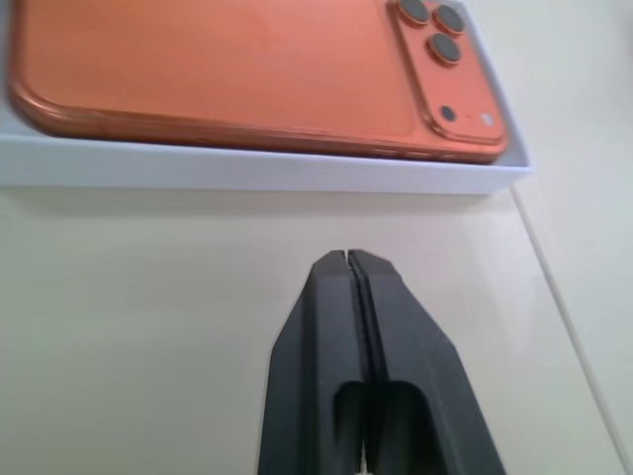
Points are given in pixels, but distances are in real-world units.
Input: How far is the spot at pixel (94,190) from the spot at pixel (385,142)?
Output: About 9.5 centimetres
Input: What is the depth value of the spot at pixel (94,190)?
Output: About 10.9 centimetres
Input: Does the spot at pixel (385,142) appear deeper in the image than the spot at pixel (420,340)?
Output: Yep
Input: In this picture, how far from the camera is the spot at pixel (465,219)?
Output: About 16.9 centimetres
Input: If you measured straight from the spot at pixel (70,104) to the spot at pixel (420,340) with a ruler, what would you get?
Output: About 10.0 centimetres
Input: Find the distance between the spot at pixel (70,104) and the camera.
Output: About 9.7 centimetres
